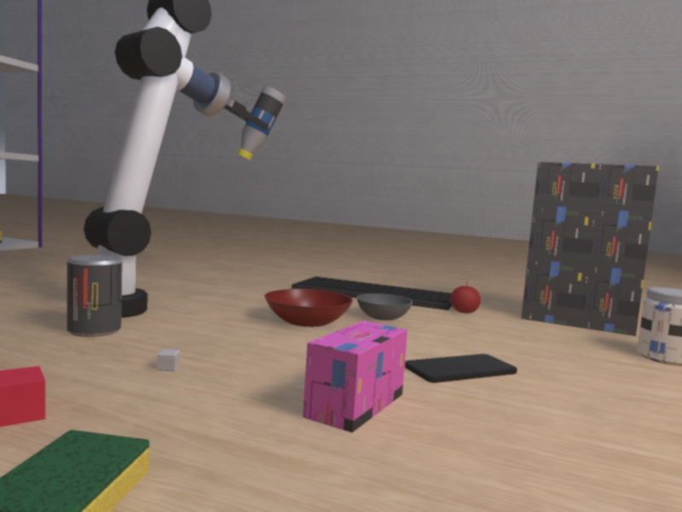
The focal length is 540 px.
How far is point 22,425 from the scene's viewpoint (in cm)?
49.5

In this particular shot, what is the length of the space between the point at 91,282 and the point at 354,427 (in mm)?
456

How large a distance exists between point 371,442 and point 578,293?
68.7 centimetres

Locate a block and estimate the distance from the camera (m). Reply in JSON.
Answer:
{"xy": [168, 360], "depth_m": 0.656}

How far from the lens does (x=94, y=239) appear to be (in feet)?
2.934

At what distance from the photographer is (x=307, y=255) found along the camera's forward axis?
1877mm

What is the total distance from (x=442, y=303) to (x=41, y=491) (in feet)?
2.866

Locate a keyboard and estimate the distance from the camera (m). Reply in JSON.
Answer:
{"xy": [361, 288], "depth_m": 1.219}

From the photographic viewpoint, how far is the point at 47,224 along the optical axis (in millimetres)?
2354

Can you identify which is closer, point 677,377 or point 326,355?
point 326,355

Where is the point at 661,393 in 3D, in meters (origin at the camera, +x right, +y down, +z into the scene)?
(0.413, 0.177, 0.694)

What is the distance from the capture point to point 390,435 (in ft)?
1.717

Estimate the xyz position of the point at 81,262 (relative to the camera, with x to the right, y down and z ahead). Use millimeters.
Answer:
(-366, 9, 760)

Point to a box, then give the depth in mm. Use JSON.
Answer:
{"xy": [589, 245], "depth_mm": 1019}

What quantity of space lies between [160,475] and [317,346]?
0.182 metres

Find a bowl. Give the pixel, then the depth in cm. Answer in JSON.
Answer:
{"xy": [308, 299], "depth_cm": 100.9}

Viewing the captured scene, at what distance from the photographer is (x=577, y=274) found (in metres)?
1.032

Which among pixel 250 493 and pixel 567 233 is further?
pixel 567 233

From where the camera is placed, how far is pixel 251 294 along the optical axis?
3.766 ft

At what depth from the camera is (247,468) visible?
17.52 inches

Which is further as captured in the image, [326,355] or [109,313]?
[109,313]
